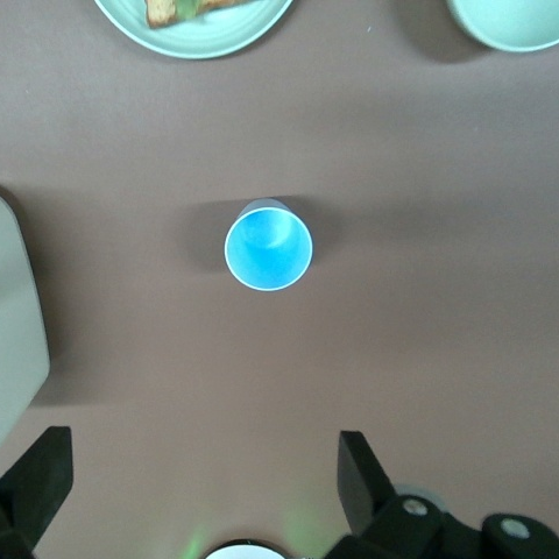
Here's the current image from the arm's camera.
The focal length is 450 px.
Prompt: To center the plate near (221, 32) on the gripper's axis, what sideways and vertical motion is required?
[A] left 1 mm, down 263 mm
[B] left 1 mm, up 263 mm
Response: B

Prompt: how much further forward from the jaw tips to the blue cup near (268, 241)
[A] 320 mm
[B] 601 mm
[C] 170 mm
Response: A

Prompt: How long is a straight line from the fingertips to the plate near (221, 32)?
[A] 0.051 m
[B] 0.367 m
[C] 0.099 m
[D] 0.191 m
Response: B

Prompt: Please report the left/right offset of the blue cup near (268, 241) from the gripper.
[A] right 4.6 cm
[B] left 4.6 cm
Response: A

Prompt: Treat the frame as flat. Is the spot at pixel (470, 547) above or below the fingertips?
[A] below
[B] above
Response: A

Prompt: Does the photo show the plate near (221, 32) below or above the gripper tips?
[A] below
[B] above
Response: B

